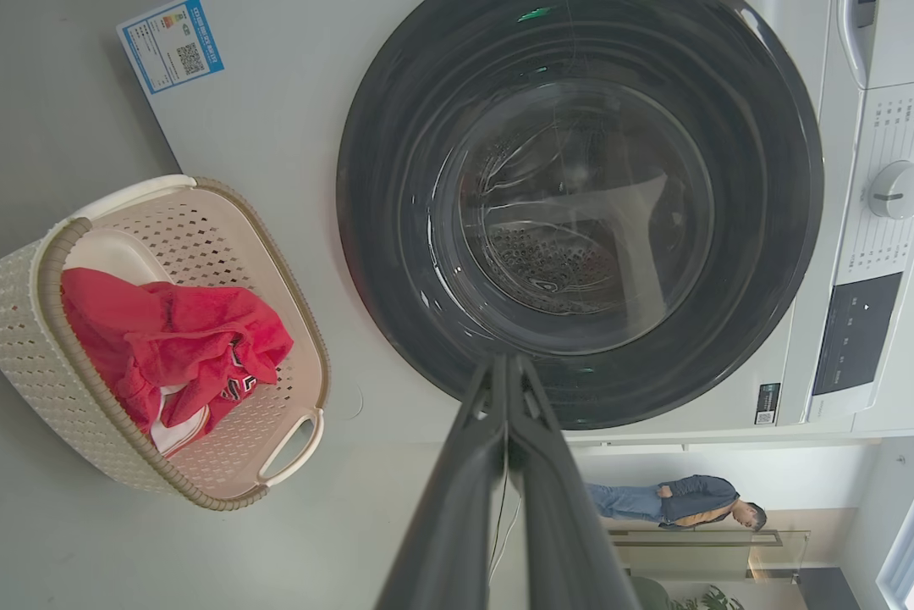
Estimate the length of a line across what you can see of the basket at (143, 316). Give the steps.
Actual size ≈ 27.3 cm
Edges: (75, 213), (263, 496)
Apparent size = sqrt((263 - 75)^2 + (496 - 213)^2) = 340 px
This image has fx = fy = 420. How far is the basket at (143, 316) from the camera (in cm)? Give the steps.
Distance = focal length * actual size / apparent size = 420 * 27.3 / 340 = 33.7 cm
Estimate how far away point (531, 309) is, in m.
0.508
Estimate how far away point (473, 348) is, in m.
0.476
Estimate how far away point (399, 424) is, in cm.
57.0
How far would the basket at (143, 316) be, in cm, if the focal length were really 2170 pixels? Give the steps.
Distance = focal length * actual size / apparent size = 2170 * 27.3 / 340 = 174.2 cm
